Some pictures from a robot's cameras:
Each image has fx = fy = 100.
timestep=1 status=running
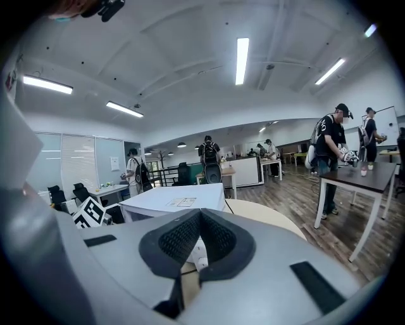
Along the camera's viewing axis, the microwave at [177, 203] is 1.0 ft out.
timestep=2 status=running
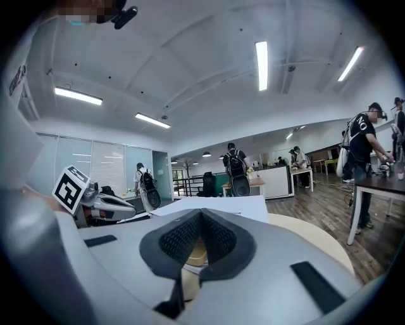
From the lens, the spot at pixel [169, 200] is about 14.0 ft away.
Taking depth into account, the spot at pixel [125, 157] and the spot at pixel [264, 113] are 16.7 ft apart.
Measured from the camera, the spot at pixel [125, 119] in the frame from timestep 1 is 10.8 ft away.
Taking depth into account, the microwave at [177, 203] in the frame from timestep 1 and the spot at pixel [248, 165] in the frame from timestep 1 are 10.5 ft apart.
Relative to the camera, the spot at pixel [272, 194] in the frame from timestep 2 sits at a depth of 8.3 ft.
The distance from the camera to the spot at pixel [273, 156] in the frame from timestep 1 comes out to 11.1 ft.
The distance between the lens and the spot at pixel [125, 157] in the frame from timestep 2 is 9.3 ft.
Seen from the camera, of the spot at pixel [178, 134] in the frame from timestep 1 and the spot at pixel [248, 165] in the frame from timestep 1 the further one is the spot at pixel [178, 134] in the frame from timestep 1.
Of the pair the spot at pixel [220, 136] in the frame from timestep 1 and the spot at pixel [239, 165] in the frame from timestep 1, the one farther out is the spot at pixel [220, 136] in the frame from timestep 1.
